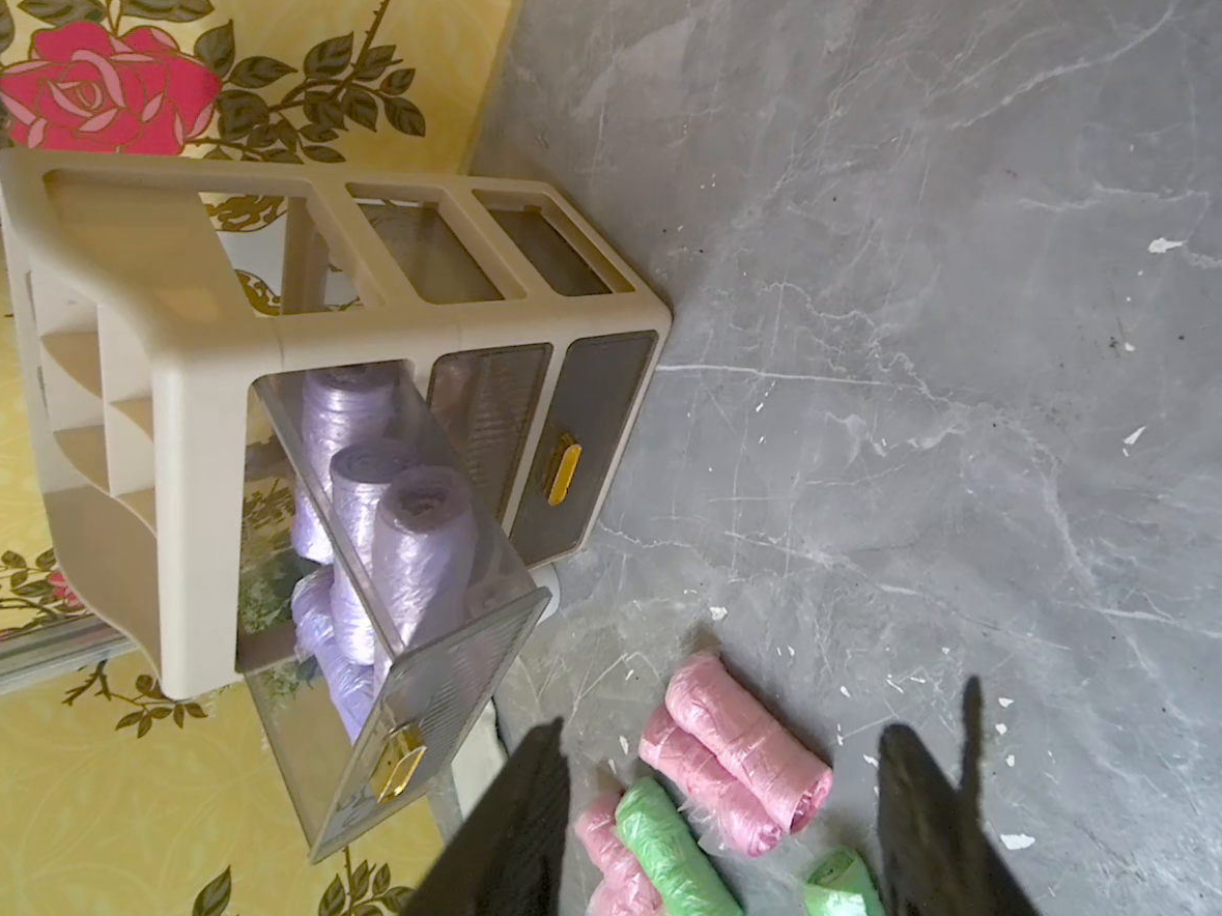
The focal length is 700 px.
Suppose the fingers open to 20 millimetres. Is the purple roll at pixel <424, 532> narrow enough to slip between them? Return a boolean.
false
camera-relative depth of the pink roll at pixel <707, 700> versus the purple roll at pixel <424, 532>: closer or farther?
farther
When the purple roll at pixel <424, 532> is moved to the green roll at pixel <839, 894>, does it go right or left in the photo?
right
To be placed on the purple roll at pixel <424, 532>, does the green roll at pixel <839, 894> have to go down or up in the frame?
up
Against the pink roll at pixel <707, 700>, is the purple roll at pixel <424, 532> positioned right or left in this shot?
left
